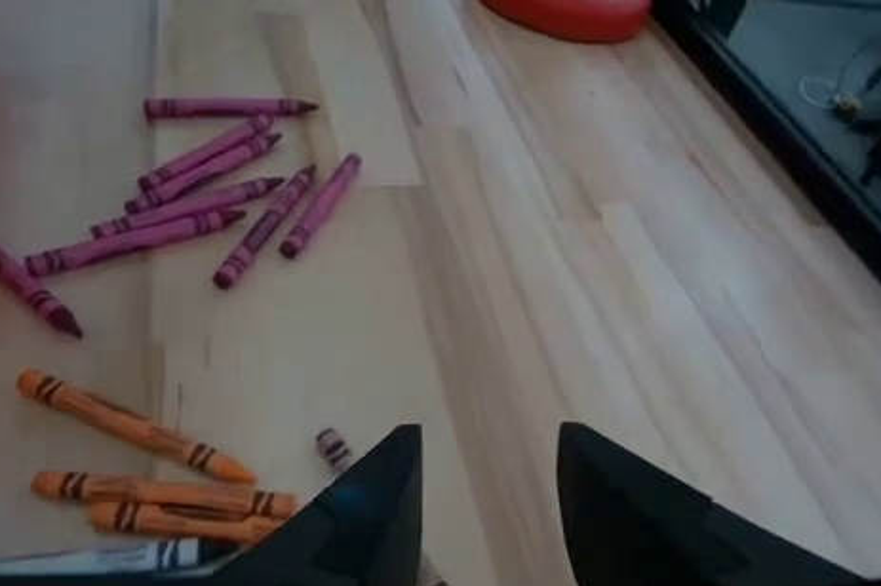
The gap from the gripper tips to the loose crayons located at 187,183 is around 242 mm.
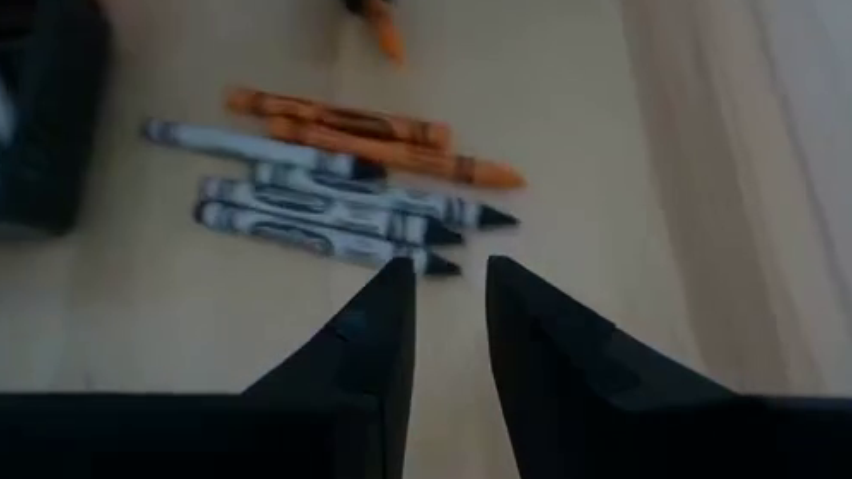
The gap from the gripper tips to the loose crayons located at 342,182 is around 88 mm.
